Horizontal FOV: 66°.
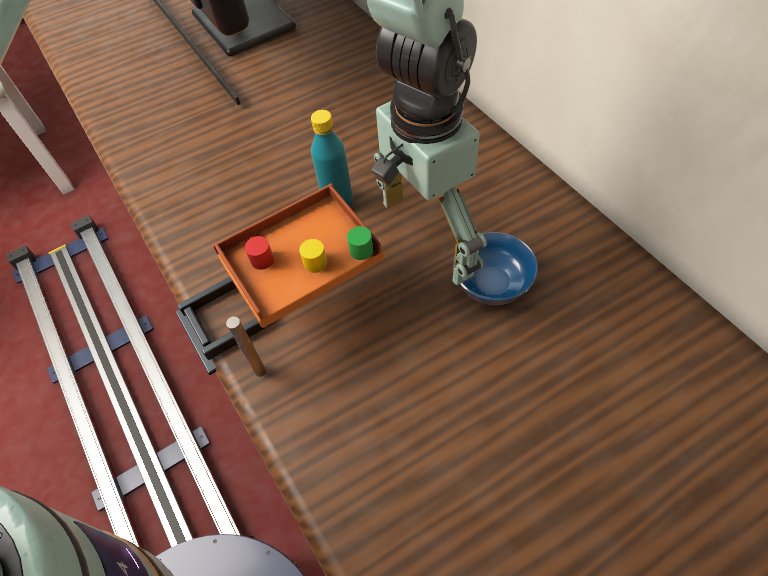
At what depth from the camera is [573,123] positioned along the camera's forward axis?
3.194 ft

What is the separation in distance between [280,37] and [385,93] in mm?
328

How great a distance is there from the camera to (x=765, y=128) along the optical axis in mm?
692

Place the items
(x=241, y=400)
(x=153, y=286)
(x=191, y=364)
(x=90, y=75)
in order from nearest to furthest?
(x=241, y=400)
(x=90, y=75)
(x=191, y=364)
(x=153, y=286)

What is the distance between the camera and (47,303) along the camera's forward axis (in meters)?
1.921

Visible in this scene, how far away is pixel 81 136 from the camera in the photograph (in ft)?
7.875

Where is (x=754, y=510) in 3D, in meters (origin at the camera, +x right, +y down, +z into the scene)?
(0.468, 0.281, 0.748)

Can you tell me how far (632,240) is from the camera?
3.246 ft

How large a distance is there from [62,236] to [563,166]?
1808mm

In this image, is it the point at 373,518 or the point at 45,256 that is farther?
the point at 45,256

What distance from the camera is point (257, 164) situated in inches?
45.25

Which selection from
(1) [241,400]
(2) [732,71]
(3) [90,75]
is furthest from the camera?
(3) [90,75]

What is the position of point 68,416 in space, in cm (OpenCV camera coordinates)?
(-92.0, 37.5, 172.5)

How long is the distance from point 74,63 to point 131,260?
79.6cm

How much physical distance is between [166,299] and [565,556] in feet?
5.070

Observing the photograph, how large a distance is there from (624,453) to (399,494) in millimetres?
308

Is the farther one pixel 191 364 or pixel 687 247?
pixel 191 364

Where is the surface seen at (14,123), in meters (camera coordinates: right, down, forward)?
(-1.216, -0.541, 1.948)

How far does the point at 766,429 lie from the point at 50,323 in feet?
6.211

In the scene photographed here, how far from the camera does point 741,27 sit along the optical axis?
657mm

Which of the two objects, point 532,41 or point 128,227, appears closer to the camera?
point 532,41

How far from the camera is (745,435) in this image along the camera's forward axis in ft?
2.625

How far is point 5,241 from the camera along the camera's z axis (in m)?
2.116
